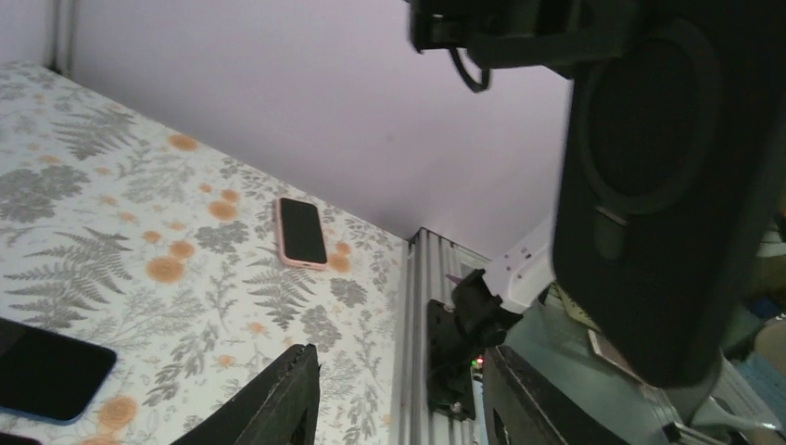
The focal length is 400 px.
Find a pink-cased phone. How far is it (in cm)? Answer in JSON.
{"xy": [293, 261], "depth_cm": 58.9}
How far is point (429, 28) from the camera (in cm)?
18.4
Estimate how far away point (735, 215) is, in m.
0.092
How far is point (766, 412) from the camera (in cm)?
101.8
